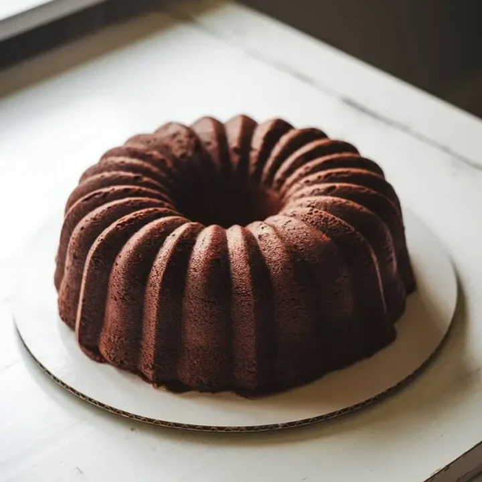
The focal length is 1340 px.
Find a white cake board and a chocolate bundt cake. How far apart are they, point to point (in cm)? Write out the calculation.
White cake board: at (235, 408), depth ≈ 86.8 cm
Chocolate bundt cake: at (231, 257), depth ≈ 87.1 cm
Offset across the image ≈ 9.7 cm
Depth offset = 87.1 − 86.8 = 0.3 cm
Distance = √(offset across the image² + depth offset²) = √(9.7² + 0.3²) = 9.7 cm
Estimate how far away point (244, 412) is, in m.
0.86
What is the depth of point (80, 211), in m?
0.93
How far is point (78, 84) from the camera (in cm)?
126.3
